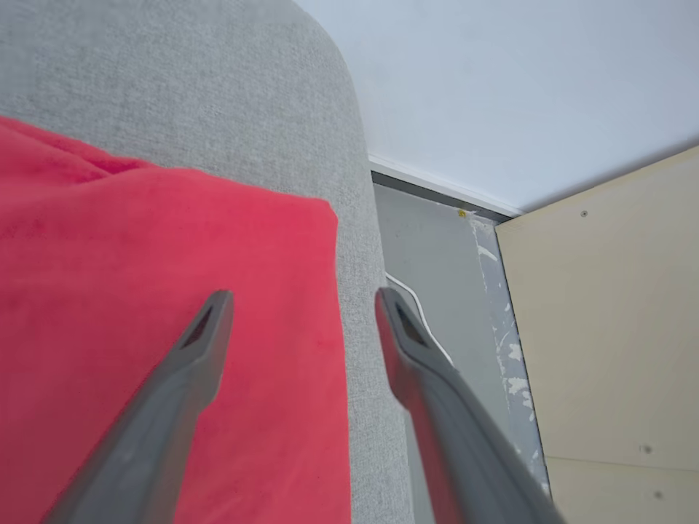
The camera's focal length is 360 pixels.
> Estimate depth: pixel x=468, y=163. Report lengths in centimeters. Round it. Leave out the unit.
64
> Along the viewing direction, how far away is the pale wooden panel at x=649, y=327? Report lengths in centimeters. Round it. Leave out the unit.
59
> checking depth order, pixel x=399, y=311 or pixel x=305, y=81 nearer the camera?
pixel x=399, y=311
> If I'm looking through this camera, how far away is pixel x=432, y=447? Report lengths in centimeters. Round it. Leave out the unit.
7
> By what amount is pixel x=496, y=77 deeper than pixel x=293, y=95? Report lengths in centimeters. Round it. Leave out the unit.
26
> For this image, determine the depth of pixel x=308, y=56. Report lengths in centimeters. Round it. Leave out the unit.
26
